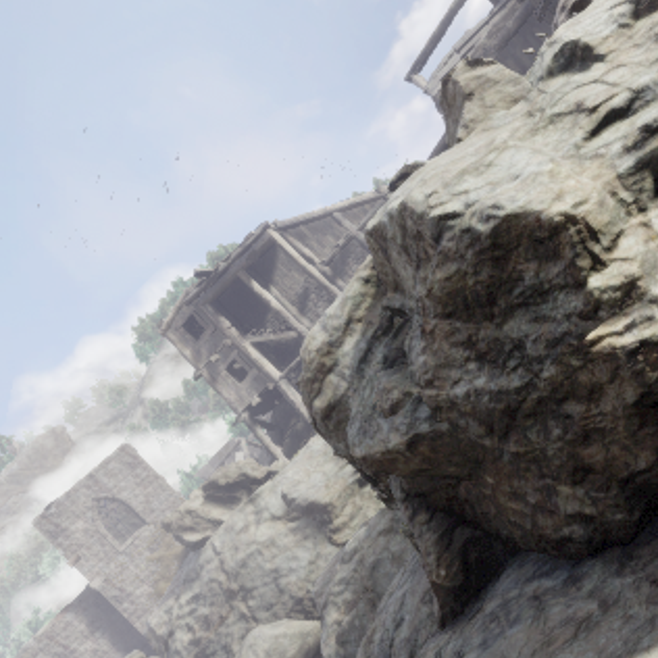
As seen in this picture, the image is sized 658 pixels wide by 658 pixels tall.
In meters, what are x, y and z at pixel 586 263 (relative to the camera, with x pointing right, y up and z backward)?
(1.75, 0.45, -4.28)

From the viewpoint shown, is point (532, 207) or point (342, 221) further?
point (342, 221)

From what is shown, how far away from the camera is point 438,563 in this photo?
6.65 metres

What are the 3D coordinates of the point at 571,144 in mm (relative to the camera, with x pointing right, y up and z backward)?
(1911, 1459, -4942)

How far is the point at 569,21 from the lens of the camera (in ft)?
19.8

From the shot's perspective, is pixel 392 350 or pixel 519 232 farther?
pixel 392 350

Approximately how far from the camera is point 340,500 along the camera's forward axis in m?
24.3

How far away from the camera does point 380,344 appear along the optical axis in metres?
6.94

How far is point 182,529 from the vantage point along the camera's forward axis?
2766cm

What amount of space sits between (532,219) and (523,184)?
391mm

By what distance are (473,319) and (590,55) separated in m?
2.59

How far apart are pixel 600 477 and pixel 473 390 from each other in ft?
3.94

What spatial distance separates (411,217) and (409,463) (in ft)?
7.73

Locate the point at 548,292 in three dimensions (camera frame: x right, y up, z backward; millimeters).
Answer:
(1580, 265, -4560)

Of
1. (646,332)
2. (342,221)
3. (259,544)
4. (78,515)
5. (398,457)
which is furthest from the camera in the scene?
(78,515)

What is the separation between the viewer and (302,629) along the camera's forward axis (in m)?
22.9

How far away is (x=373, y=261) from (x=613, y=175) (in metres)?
3.03

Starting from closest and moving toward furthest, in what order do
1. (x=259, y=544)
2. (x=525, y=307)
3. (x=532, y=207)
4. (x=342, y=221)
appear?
(x=532, y=207) → (x=525, y=307) → (x=259, y=544) → (x=342, y=221)

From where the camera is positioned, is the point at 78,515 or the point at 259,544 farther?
the point at 78,515

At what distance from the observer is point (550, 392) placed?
4723 millimetres

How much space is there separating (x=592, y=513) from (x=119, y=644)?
40.4 meters

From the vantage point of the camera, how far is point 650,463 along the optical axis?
4484 mm

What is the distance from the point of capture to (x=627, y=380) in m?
4.13
